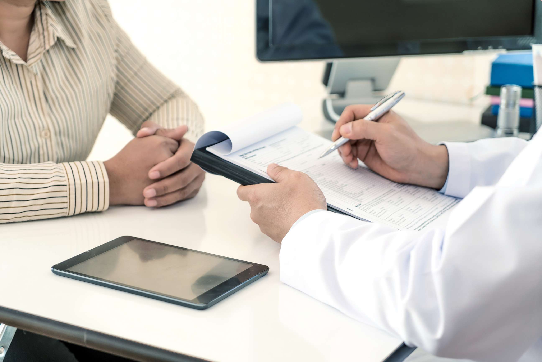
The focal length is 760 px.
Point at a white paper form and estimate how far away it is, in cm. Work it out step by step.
Location: (345, 181)
Edges: (211, 146), (445, 220)
Size in pixels = √((445 − 211)² + (220 − 146)²) = 245 px
Real size ≈ 28.9 cm
Distance = focal length × real size ÷ size in pixels = 760 × 28.9 ÷ 245 = 89.6 cm
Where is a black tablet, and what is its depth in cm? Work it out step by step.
Location: (161, 272)
Edges: (54, 265), (265, 273)
Size in pixels = √((265 − 54)² + (273 − 265)²) = 211 px
Real size ≈ 21.1 cm
Distance = focal length × real size ÷ size in pixels = 760 × 21.1 ÷ 211 = 76.0 cm
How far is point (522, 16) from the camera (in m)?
1.202
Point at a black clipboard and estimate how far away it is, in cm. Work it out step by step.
Location: (232, 170)
Edges: (192, 153), (351, 215)
Size in pixels = √((351 − 192)² + (215 − 153)²) = 171 px
Real size ≈ 19.2 cm
Distance = focal length × real size ÷ size in pixels = 760 × 19.2 ÷ 171 = 85.3 cm
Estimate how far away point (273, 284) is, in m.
0.750
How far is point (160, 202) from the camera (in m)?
0.942
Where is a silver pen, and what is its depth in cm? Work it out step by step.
Location: (370, 116)
Edges: (319, 158), (404, 92)
Size in pixels = √((404 − 319)² + (158 − 92)²) = 108 px
Real size ≈ 13.4 cm
Distance = focal length × real size ÷ size in pixels = 760 × 13.4 ÷ 108 = 94.3 cm
